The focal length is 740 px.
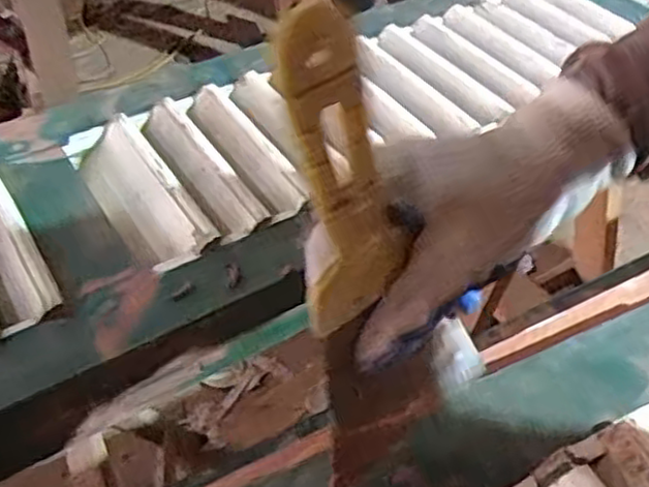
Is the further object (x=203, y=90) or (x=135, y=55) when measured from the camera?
(x=135, y=55)

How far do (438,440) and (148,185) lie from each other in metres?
0.312

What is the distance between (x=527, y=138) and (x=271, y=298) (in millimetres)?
245

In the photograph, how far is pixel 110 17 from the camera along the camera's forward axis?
2019 millimetres

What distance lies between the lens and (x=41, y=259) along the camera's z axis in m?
0.502

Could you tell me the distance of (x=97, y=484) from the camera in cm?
78.3

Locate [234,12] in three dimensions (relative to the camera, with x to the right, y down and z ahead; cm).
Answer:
(-25.9, -66.2, 217.2)

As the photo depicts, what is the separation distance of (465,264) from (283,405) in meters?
1.043

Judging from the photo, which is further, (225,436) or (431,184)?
(225,436)

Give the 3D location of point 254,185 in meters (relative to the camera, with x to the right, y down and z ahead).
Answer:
(-0.052, -0.044, 0.565)

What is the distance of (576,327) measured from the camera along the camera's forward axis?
17.66 inches

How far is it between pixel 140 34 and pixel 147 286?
1672 millimetres

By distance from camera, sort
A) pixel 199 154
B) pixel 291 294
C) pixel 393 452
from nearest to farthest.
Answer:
pixel 393 452
pixel 291 294
pixel 199 154

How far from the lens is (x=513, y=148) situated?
1.010 ft

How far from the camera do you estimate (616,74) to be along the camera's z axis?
314 millimetres

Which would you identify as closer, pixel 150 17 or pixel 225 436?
pixel 225 436

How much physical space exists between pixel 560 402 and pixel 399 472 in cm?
9.3

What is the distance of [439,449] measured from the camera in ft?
1.150

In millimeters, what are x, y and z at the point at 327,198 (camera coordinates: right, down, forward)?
(1, -17, 275)

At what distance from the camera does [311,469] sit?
343 millimetres

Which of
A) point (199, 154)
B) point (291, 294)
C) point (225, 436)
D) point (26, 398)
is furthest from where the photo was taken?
point (225, 436)

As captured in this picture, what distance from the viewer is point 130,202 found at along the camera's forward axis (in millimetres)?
558

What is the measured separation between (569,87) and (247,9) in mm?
1979
